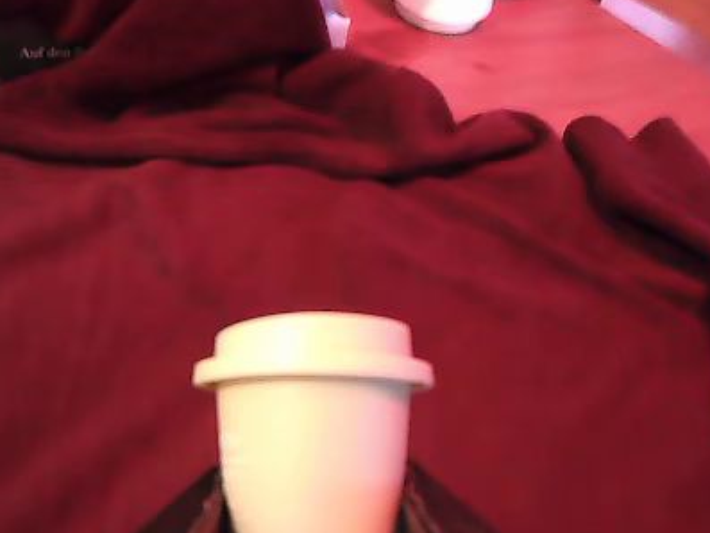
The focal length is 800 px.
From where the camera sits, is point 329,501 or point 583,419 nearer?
point 329,501

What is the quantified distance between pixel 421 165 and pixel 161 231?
15.5cm

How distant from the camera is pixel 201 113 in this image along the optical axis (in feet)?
1.49

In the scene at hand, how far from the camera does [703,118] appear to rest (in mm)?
617

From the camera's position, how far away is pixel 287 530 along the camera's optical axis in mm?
104

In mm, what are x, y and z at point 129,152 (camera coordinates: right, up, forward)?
(-119, 60, 423)

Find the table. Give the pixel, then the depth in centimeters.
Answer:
(22, 322), 33.0 centimeters

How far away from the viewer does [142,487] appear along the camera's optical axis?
284 millimetres

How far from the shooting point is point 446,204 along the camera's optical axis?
45.6 cm

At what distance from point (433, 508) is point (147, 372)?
23.6 centimetres

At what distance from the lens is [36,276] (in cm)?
35.0

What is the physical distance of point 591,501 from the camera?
32.4 cm

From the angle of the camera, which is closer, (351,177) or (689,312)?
(689,312)

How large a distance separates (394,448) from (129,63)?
0.37 meters

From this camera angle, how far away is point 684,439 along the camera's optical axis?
36.0cm

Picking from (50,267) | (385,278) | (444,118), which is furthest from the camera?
(444,118)

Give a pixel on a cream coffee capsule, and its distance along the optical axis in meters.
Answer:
(313,476), 0.104 meters

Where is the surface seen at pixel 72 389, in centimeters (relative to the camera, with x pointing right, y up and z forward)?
(-11.2, -4.9, 31.0)

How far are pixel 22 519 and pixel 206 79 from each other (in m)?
0.27
